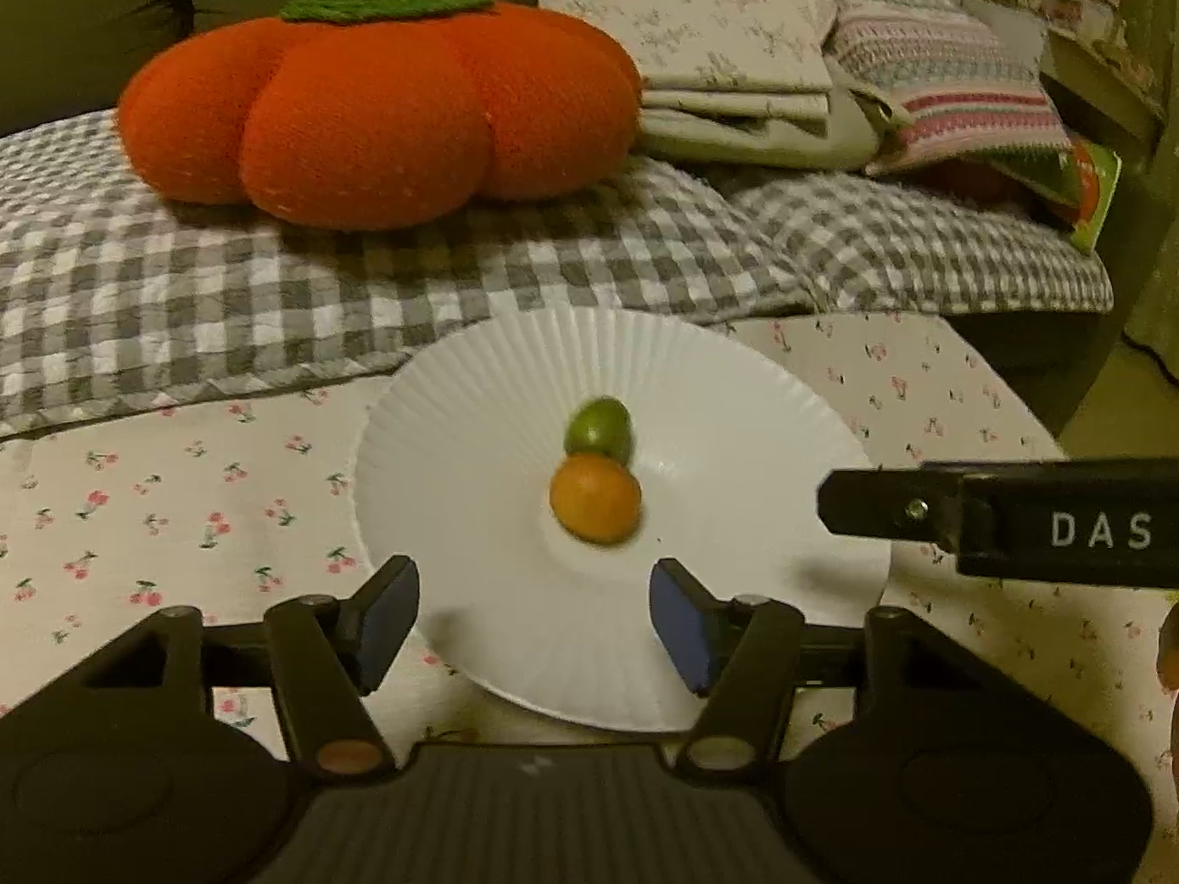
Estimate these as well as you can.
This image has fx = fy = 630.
sensor-to-orange pumpkin cushion at pixel (380, 125) distance:
27 cm
the white ribbed plate at pixel (540, 615) z-depth:
22 cm
camera range to the cherry-print cloth at pixel (8, 557):
21 cm
the orange fruit at pixel (592, 493) width, estimated:
4 cm
